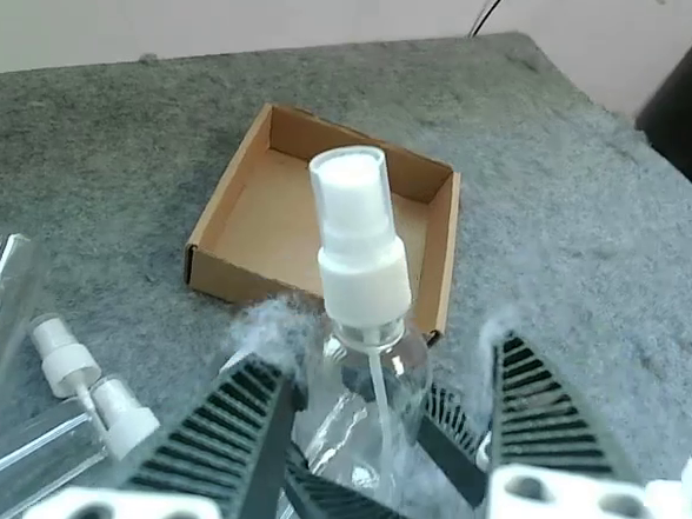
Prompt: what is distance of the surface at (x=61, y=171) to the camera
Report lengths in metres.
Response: 0.360 metres.

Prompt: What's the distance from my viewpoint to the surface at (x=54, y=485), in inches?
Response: 9.7 inches.

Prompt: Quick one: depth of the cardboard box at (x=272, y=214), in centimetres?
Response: 38.1 centimetres.

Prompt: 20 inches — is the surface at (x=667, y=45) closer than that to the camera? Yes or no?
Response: No.

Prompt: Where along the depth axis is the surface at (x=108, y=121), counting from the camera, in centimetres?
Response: 39.8 centimetres.

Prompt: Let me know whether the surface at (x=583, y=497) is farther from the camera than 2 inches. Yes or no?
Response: Yes.

